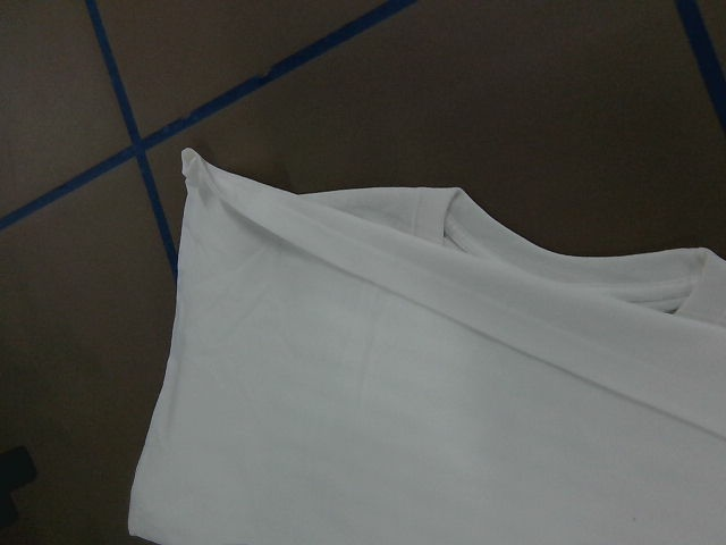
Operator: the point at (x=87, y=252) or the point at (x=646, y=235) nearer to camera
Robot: the point at (x=646, y=235)
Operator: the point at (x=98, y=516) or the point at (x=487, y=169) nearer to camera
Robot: the point at (x=487, y=169)
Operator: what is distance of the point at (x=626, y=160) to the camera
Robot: 311 mm
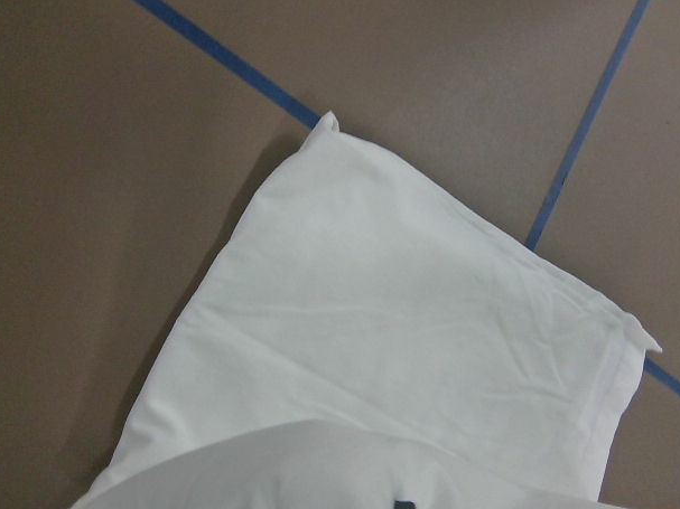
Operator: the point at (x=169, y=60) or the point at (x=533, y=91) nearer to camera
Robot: the point at (x=169, y=60)
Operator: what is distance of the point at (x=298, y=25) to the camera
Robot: 318 mm
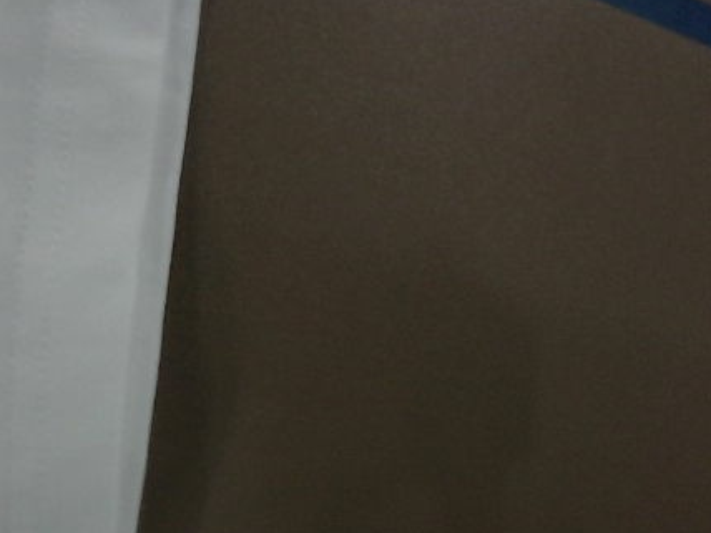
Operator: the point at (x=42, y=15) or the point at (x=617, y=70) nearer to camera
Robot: the point at (x=42, y=15)
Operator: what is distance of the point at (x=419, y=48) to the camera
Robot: 175 mm
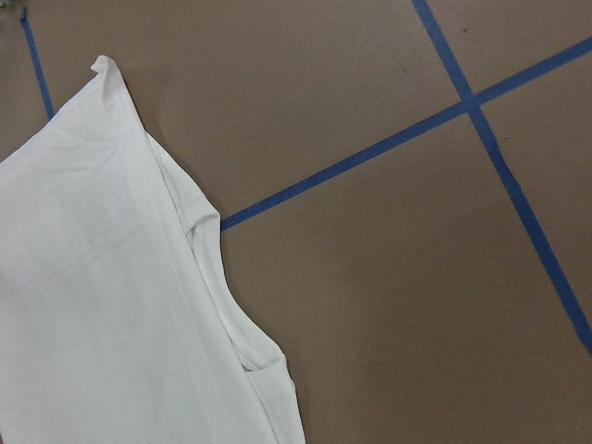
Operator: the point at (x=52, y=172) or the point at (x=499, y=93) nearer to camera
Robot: the point at (x=499, y=93)
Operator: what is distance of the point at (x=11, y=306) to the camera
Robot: 501 mm
